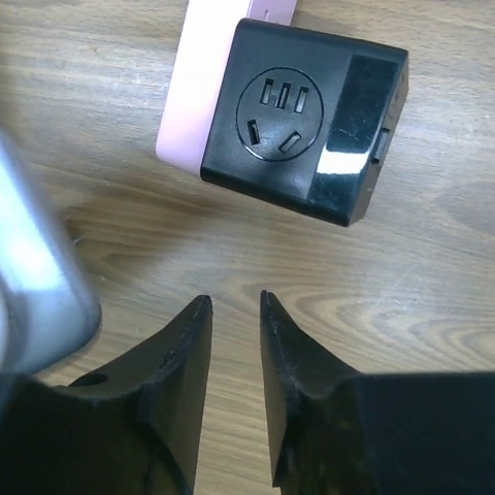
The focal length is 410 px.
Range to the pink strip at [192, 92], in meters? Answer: ~0.157m
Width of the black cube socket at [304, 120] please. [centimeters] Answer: ~6.1cm
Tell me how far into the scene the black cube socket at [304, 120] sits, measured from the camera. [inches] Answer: ~5.4in
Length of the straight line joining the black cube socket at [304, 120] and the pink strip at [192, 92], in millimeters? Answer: ~49mm
